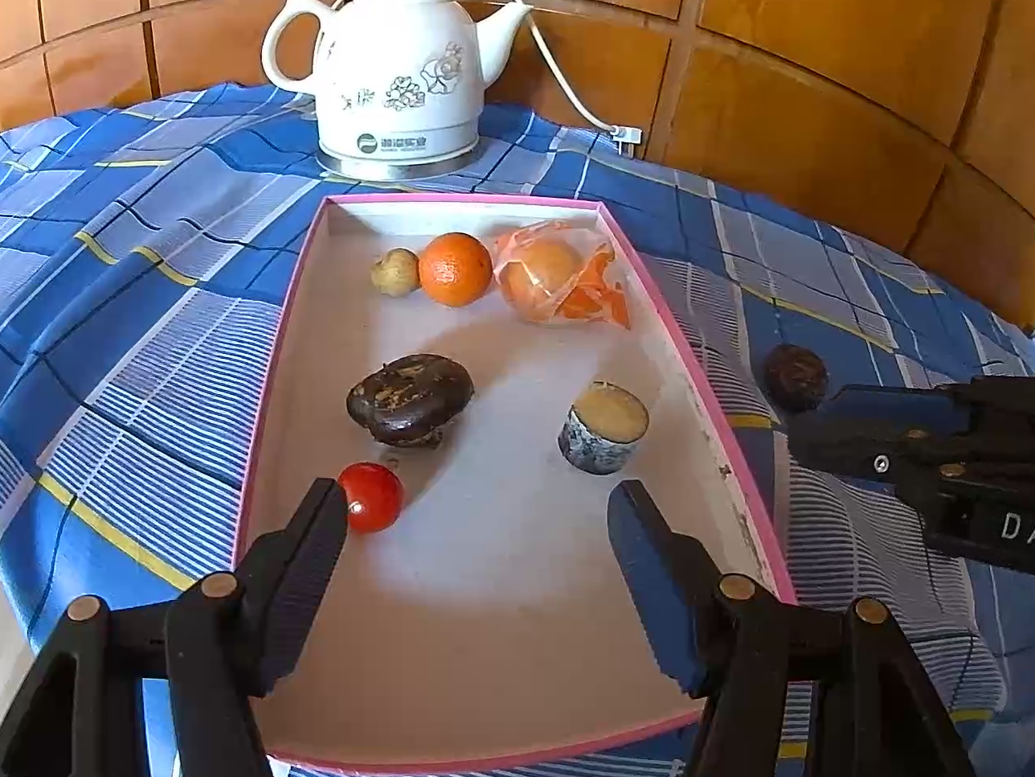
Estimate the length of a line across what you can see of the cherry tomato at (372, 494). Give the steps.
Real size ≈ 2.5 cm
Endpoints: (364, 462), (381, 529)
Size in the image = √((381 − 364)² + (529 − 462)²) = 69 px
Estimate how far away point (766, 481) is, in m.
0.198
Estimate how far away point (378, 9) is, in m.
0.313
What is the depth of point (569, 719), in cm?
13.0
